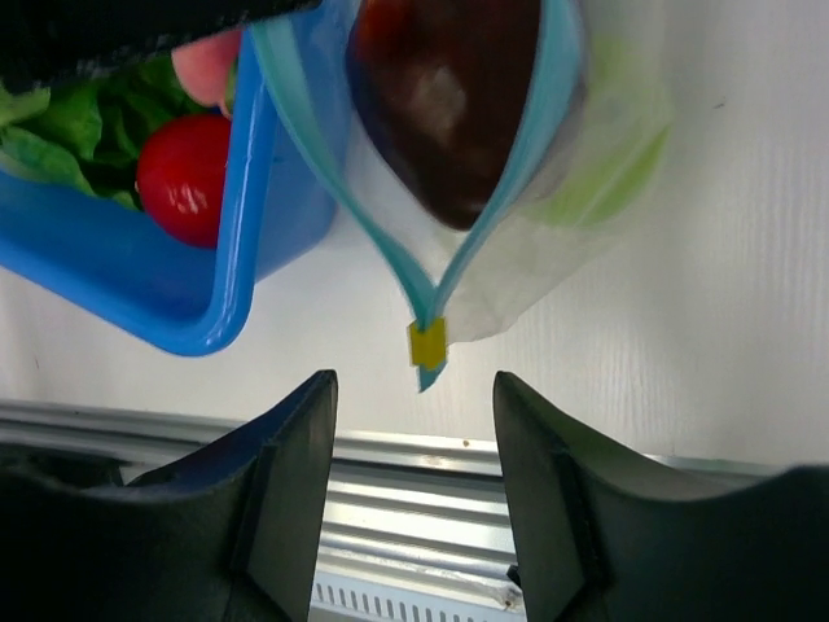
1. side-to-side offset of the yellow slider from fingertips
(Unit: mm)
Right: 4 mm
2. How far is the yellow slider from where the picture was taken in mm?
Approximately 155 mm
